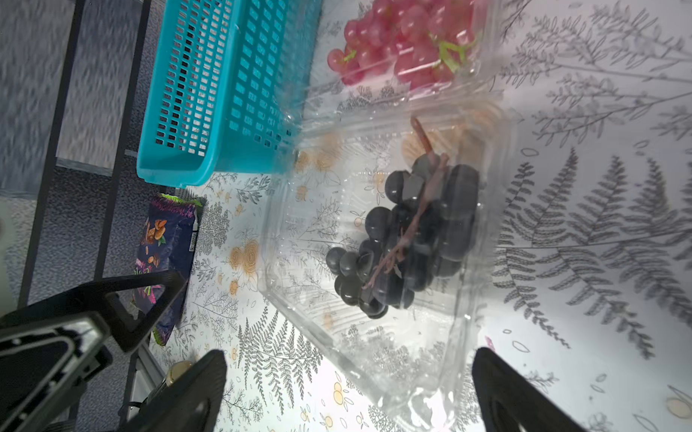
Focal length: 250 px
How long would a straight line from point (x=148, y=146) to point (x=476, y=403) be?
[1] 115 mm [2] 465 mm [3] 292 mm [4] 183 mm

2

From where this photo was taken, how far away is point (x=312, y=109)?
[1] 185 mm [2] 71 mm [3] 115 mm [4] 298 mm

4

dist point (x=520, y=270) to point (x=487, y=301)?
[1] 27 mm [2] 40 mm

1

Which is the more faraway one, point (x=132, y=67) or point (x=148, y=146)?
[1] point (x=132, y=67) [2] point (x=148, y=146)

1

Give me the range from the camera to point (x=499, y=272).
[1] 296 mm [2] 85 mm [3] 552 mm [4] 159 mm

4

